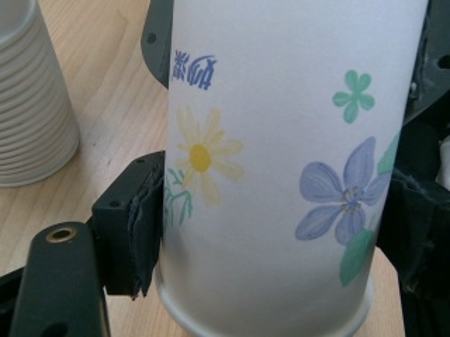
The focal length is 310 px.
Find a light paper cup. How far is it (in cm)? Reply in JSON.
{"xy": [290, 83], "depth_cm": 5.8}
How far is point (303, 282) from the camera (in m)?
0.07
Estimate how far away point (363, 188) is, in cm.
6.7
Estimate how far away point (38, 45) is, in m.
0.13
